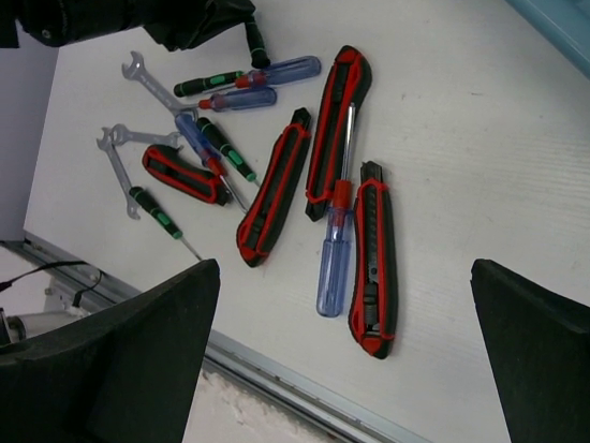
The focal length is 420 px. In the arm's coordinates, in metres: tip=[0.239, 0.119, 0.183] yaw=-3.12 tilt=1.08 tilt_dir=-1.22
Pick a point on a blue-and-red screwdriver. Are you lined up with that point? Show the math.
Blue-and-red screwdriver: at (337, 242)
Where the gripper would land, going straight down: (480, 266)
Offset right in the image ≈ -0.117 m
Offset up in the image ≈ 0.022 m
Image right, in the arm's axes = (cos(yaw), sin(yaw)) = (cos(-3.12), sin(-3.12)) = (-1.000, -0.022)
Image up, in the arm's axes = (-sin(yaw), cos(yaw)) = (0.022, -1.000)
Move = offset right × image right + offset up × image up = -0.117 × (-1.000, -0.022) + 0.022 × (0.022, -1.000) = (0.117, -0.019) m
Goal = tip + move = (0.239, 0.119) + (0.117, -0.019) = (0.356, 0.100) m
Distance to move = √(0.117² + (-0.019)²) = 0.119 m
Lined up (within 0.02 m)? 0.119 ≥ 0.02, so no
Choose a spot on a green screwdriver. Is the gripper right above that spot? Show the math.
Green screwdriver: at (146, 201)
Where the gripper would land, going straight down: (480, 266)
Offset right in the image ≈ -0.385 m
Offset up in the image ≈ 0.081 m
Image right, in the arm's axes = (cos(yaw), sin(yaw)) = (cos(-3.12), sin(-3.12)) = (-1.000, -0.022)
Image up, in the arm's axes = (-sin(yaw), cos(yaw)) = (0.022, -1.000)
Move = offset right × image right + offset up × image up = -0.385 × (-1.000, -0.022) + 0.081 × (0.022, -1.000) = (0.387, -0.073) m
Goal = tip + move = (0.239, 0.119) + (0.387, -0.073) = (0.626, 0.046) m
Distance to move = √(0.387² + (-0.073)²) = 0.394 m
Lined up (within 0.02 m)? 0.394 ≥ 0.02, so no
